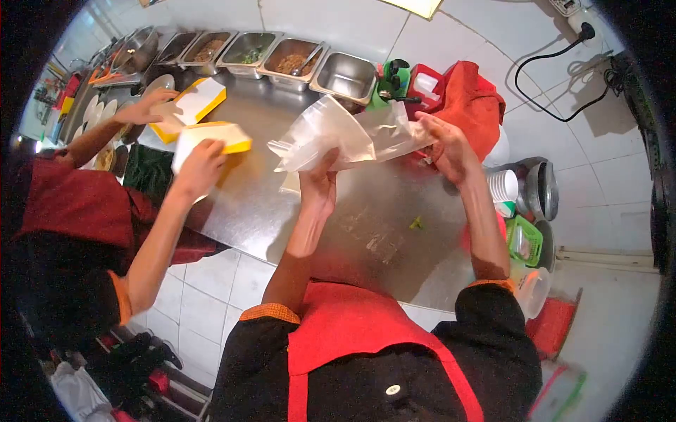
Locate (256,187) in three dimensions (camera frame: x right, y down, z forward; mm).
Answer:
(-220, -86, 544)

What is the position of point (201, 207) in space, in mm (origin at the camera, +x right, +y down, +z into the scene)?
(-437, -39, 587)

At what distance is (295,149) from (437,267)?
0.535 metres

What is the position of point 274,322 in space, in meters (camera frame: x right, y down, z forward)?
(-0.110, 0.176, 0.328)

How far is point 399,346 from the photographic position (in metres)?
0.201

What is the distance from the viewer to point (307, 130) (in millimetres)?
317

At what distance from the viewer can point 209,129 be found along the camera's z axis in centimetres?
41.9

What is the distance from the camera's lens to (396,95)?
18.22 inches

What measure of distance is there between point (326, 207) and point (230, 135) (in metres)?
0.305

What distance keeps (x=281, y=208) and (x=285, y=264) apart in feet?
0.731

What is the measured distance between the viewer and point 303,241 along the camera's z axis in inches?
14.31

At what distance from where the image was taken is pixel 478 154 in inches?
16.84

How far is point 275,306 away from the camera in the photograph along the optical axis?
0.343m

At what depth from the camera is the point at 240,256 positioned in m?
1.350

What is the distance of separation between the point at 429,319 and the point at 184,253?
1.799 meters

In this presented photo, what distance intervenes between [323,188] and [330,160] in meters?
0.048

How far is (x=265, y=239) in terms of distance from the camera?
1.783 ft
